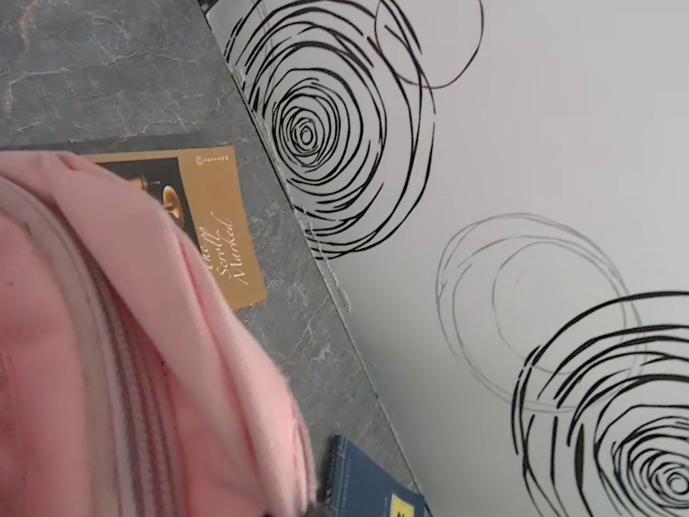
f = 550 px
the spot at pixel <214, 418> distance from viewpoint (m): 0.104
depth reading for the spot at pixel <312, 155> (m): 0.665
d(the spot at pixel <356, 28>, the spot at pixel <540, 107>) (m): 0.212
